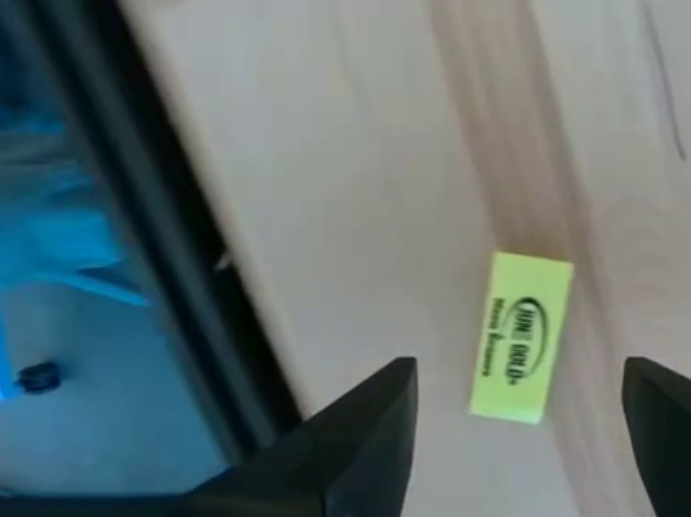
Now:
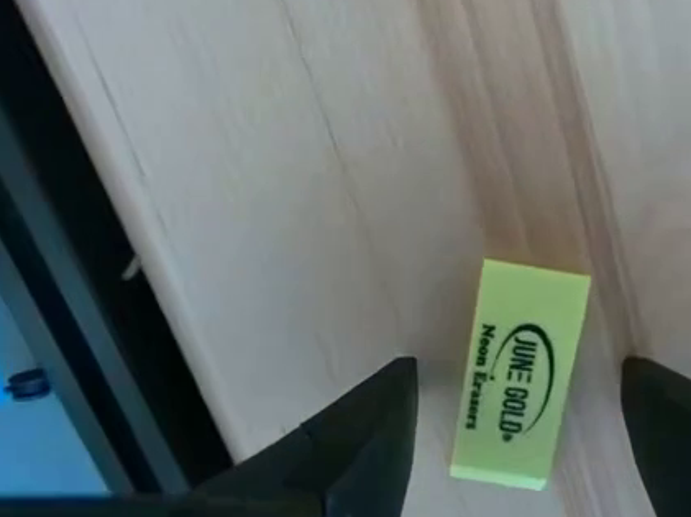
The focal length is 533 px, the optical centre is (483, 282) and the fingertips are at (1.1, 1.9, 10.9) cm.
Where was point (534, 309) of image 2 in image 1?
[532, 286]
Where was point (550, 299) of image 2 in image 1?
[544, 279]
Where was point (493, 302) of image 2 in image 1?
[501, 282]
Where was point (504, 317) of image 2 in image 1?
[510, 293]
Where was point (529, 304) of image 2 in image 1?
[528, 283]
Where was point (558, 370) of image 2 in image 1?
[550, 331]
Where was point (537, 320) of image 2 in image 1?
[534, 295]
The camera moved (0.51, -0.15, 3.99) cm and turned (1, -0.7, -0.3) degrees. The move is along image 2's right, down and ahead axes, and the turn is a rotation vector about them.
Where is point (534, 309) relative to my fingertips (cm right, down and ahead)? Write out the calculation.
In image 1: (532, 286)
Lens distortion: small
With the camera's turn undone = (532, 286) rotated by (-1, 0.7, 0.3) degrees = (539, 296)
Shift in y = 296 − 309 = -13 px
Pixels from centre = 296 − 282 = 14 px
Depth = (focal length × move down − pixels from centre × move ahead) ÷ shift = (533 × (-0.15) − 14 × 3.99) ÷ (-13) = (-79.95 − 55.86) ÷ (-13) = -135.81 ÷ (-13) = 10.4 cm
Right of the camera = (x − centre x) × depth ÷ focal length = (534 − 483) × 10.4 ÷ 533 = 1.0 cm
Down from the camera = (y − centre y) × depth ÷ focal length = (309 − 282) × 10.4 ÷ 533 = 0.5 cm
Offset = (right, down, depth) − fingertips = (1.0, 0.5, 10.4) − (1.1, 1.9, 10.9) = (-0.1, -1.4, -0.5) cm
Between the fingers? maybe
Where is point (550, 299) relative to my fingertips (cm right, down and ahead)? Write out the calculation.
In image 1: (544, 279)
Lens distortion: small, but the point shifts too little to triangulate reliably
Estimated depth ≈ 9.7 cm
Right of the camera = (x − centre x) × depth ÷ focal length = (550 − 483) × 9.7 ÷ 533 = 1.2 cm
Down from the camera = (y − centre y) × depth ÷ focal length = (299 − 282) × 9.7 ÷ 533 = 0.3 cm
Offset = (right, down, depth) − fingertips = (1.2, 0.3, 9.7) − (1.1, 1.9, 10.9) = (0.1, -1.6, -1.2) cm
Between the fingers? no
